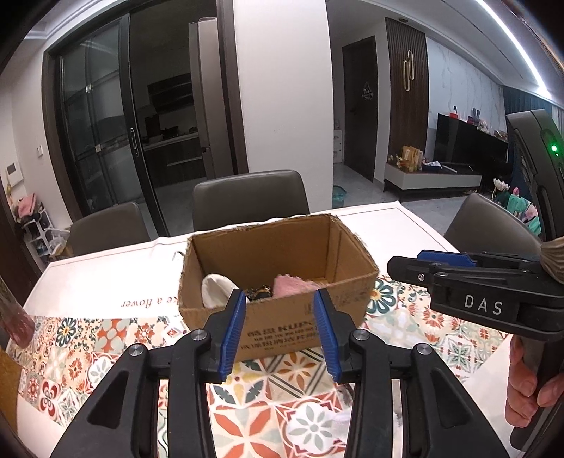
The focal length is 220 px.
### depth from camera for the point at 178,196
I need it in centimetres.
That's 276.3 centimetres.

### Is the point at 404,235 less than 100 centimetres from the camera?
Yes.

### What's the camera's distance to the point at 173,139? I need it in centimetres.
271.2 centimetres from the camera.

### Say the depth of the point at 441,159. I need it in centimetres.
Close to 221.7 centimetres.

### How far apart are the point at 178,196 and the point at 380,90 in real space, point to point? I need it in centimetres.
They're about 301.9 centimetres apart.

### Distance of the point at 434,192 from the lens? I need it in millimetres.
It's about 2258 millimetres away.

